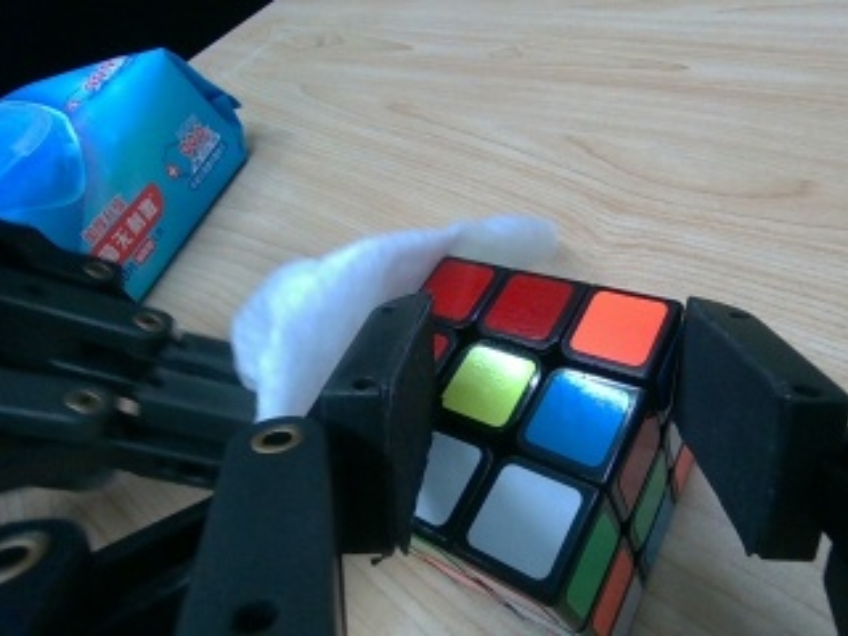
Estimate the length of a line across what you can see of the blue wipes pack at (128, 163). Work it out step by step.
True size ≈ 10.9 cm
Opposite edges: (2, 98), (211, 206)
Size in the image = √((211 - 2)² + (206 - 98)²) = 235 px
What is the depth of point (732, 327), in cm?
8.6
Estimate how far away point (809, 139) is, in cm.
20.1
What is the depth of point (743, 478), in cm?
7.8
